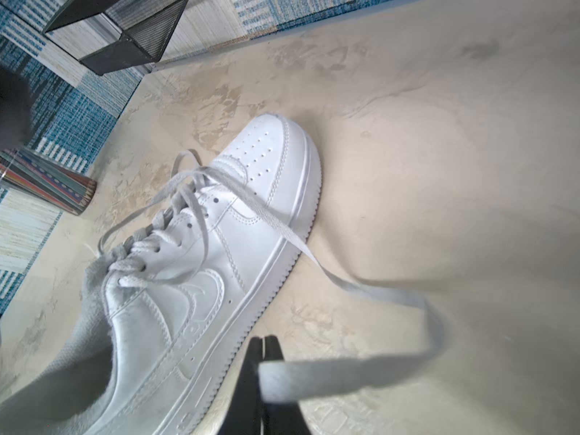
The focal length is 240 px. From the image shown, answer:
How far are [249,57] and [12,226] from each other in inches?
27.50

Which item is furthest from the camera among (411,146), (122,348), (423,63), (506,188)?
(423,63)

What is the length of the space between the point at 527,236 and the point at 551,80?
9.9 centimetres

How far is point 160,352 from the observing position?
0.470 feet

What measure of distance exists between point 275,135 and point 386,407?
183 mm

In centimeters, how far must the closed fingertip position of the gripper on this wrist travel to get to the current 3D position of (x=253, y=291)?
8.7

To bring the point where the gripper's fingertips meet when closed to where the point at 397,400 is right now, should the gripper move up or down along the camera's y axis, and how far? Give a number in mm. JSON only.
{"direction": "down", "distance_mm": 46}

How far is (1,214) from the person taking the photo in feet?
1.686

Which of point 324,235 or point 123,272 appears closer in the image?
point 123,272

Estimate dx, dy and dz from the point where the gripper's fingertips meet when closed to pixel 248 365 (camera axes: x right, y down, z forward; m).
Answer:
(-0.002, -0.006, -0.018)

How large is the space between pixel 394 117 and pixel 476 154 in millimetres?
66

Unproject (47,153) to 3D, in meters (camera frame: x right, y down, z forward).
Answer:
(-0.621, -0.154, 0.558)

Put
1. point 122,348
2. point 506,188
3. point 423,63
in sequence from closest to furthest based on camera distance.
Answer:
point 122,348
point 506,188
point 423,63

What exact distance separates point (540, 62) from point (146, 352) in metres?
0.303

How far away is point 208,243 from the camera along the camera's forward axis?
0.548 feet

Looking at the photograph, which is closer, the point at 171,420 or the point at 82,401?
the point at 82,401

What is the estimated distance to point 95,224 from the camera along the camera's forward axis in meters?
0.429

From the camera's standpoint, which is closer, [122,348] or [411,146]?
[122,348]

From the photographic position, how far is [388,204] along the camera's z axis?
0.617 feet

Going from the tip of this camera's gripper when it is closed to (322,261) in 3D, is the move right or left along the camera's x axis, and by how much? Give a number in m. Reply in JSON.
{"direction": "right", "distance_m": 0.036}

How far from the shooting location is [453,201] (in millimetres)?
170

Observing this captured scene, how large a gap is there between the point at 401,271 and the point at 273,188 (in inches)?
3.97

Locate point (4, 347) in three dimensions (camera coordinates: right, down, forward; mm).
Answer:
(-575, 247, 433)

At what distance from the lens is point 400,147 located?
0.200 m

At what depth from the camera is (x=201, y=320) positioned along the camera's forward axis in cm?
15.7

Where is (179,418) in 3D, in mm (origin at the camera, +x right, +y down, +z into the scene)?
(-80, 136, 171)

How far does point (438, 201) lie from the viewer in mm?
174
